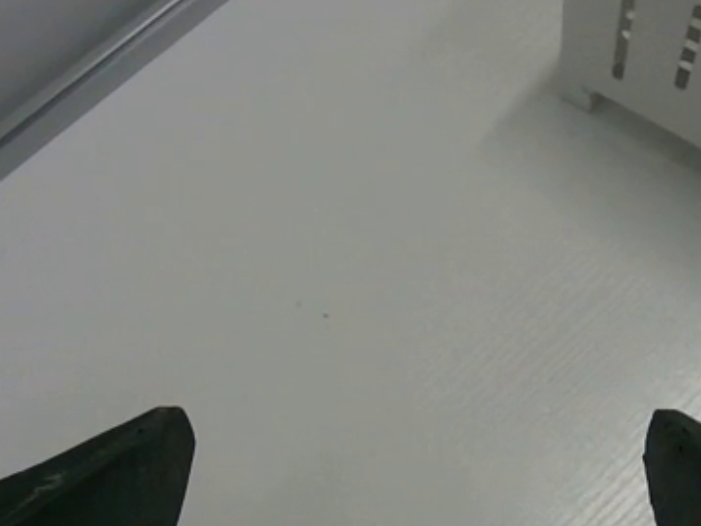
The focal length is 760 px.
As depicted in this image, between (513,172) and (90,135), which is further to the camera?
(90,135)

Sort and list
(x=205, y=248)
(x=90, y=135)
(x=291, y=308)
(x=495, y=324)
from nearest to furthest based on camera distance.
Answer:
(x=495, y=324), (x=291, y=308), (x=205, y=248), (x=90, y=135)

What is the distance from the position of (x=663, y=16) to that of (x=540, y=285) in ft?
0.415

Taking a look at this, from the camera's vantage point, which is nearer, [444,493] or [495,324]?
[444,493]

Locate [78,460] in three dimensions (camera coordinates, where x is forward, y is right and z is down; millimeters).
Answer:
(116, -40, 30)

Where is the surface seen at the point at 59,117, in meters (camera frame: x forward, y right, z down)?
(0.478, -0.169, -0.083)

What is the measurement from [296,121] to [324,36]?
0.194 ft

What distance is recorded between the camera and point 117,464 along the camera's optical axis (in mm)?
121

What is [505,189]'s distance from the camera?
38.2cm

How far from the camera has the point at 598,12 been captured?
32.9 centimetres

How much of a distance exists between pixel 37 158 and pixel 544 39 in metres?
0.291

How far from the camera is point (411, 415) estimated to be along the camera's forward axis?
1.121 feet

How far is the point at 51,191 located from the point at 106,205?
3.6cm

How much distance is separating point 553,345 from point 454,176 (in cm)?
10.4

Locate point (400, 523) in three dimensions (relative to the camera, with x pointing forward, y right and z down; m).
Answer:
(0.322, 0.021, 0.113)

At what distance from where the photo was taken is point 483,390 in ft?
1.112

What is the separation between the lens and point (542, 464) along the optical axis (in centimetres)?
31.8

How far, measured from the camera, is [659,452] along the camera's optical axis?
0.433ft

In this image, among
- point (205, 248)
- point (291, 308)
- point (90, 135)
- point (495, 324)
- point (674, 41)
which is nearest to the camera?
point (674, 41)

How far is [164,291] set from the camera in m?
0.401

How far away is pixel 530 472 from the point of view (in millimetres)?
318

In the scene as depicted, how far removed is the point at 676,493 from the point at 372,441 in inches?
9.00
